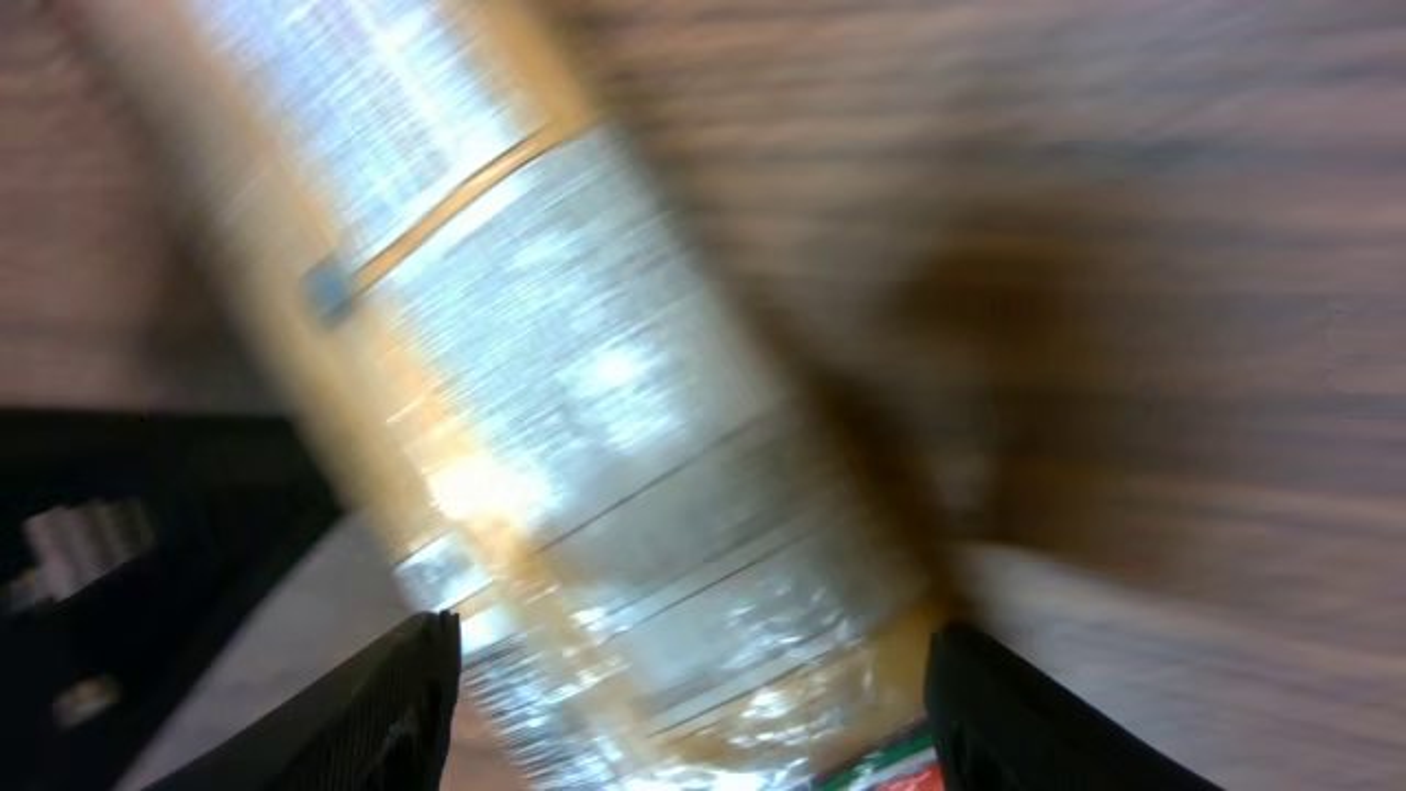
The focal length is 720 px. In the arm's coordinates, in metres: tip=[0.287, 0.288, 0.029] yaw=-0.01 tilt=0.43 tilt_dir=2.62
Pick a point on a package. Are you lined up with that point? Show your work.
Package: at (603, 480)
Spot straight below the gripper: (735, 596)
Offset right in the image ≈ -0.022 m
Offset up in the image ≈ 0.017 m
Image right, in the arm's axes = (cos(yaw), sin(yaw)) = (cos(-0.01), sin(-0.01)) = (1.000, -0.010)
Image up, in the arm's axes = (-sin(yaw), cos(yaw)) = (0.010, 1.000)
Move = offset right * image right + offset up * image up = -0.022 * (1.000, -0.010) + 0.017 * (0.010, 1.000) = (-0.022, 0.017) m
New position = tip + move = (0.287, 0.288) + (-0.022, 0.017) = (0.265, 0.305) m
Distance to move = sqrt((-0.022)^2 + 0.017^2) = 0.028 m
Lined up (within 0.02 m)? 0.028 >= 0.02, so no
